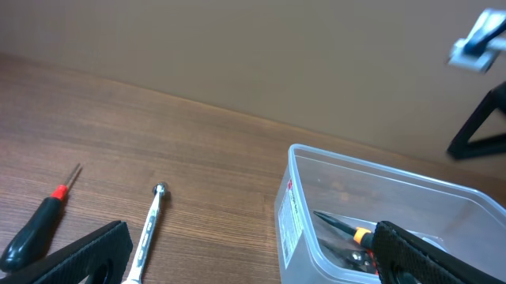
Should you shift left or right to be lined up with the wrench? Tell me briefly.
Looks like left.
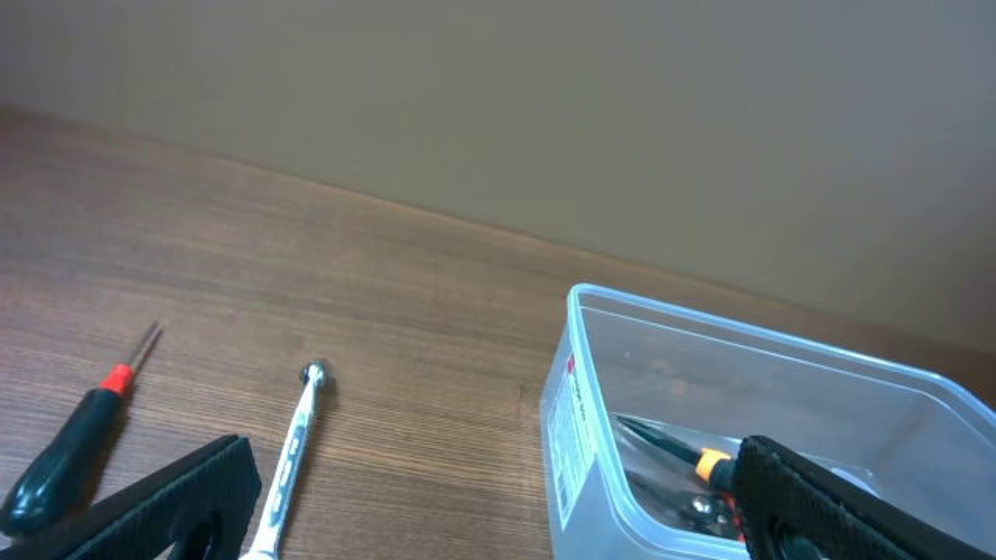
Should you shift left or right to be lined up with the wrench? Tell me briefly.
Looks like left.
